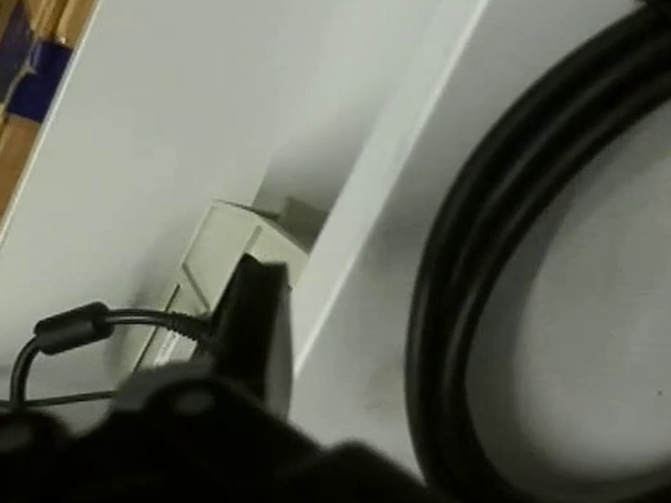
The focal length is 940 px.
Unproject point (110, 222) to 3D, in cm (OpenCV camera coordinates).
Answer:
(-11.7, -1.5, 50.5)

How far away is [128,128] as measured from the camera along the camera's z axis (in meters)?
0.489

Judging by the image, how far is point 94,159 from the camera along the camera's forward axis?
489mm

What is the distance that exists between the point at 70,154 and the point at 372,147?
1.033ft

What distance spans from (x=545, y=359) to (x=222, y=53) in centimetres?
32.0

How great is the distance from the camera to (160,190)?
0.507m

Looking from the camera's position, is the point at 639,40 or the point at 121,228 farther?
the point at 121,228

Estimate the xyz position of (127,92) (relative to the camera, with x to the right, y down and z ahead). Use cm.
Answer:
(-10.3, -8.0, 48.1)

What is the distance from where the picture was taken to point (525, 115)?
17.1 cm

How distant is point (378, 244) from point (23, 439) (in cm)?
9.8

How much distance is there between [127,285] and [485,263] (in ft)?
1.220

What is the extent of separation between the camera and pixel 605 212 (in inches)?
8.06

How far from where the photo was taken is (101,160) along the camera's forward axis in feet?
1.609

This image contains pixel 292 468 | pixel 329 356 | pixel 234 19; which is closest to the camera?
pixel 292 468

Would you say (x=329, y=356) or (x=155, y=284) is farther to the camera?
(x=155, y=284)

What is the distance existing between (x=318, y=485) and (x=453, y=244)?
92 mm

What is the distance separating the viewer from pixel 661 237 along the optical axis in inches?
8.25

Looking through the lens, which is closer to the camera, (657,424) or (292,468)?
(292,468)

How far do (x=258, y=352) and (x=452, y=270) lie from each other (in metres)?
0.058

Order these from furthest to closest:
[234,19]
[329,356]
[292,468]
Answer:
[234,19] → [329,356] → [292,468]

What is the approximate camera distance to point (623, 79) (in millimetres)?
164

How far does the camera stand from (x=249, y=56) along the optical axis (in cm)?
49.4

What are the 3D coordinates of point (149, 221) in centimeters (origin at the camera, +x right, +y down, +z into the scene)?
(-9.8, -1.6, 51.1)
